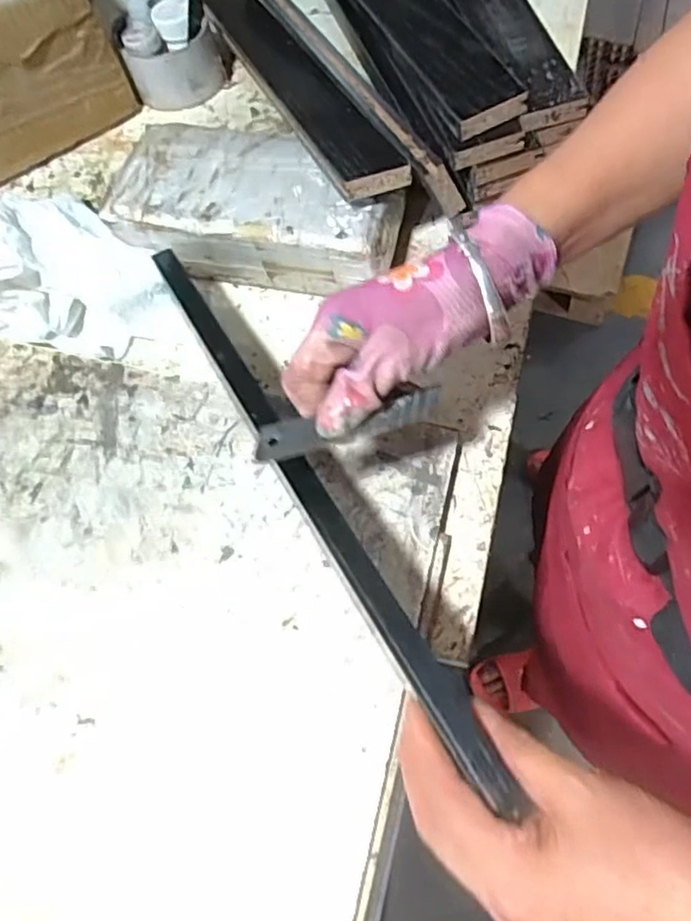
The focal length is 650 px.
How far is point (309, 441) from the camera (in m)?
0.329
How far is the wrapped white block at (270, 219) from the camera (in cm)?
49.6
